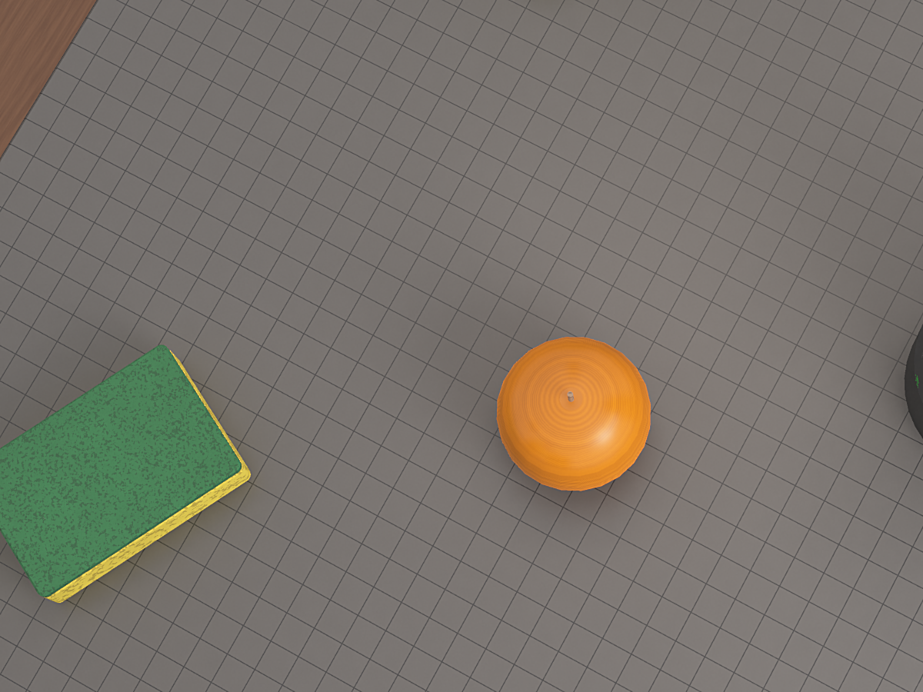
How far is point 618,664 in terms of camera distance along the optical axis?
0.98 m

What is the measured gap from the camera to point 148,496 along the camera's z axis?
38.75 inches

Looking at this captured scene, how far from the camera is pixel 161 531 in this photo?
3.279 feet

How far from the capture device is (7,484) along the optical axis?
3.252 ft

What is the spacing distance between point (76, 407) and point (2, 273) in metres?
0.09

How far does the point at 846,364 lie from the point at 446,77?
0.761ft

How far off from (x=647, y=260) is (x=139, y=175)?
24.5cm

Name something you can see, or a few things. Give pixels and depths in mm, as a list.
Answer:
- sponge [112, 474]: 988 mm

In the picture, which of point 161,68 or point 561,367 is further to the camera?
point 161,68

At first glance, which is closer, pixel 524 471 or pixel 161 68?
pixel 524 471

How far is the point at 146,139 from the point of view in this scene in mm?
1054

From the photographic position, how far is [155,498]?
984 millimetres

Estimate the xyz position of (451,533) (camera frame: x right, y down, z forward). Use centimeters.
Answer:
(-0.4, 8.5, 99.8)

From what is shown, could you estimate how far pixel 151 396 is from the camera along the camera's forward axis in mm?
995

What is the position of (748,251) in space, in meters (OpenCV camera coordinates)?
(0.132, -0.043, 1.016)

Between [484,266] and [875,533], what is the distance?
21.6 centimetres

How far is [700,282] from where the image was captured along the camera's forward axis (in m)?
1.01
